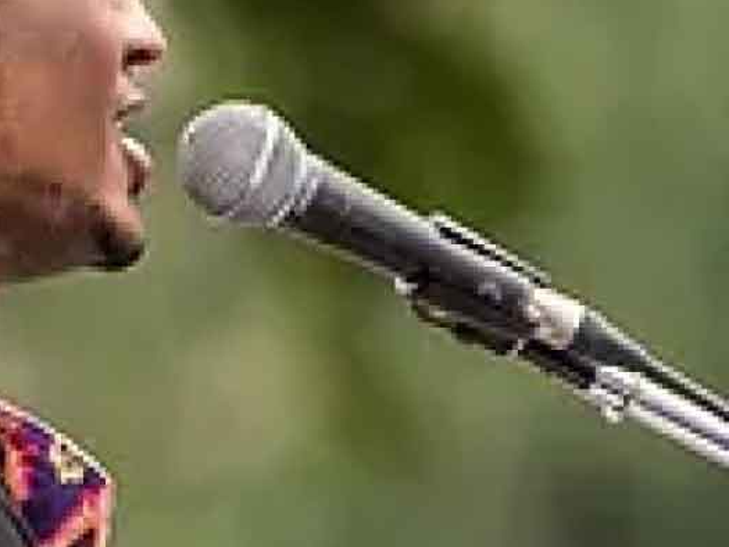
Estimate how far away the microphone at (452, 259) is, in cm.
647.3
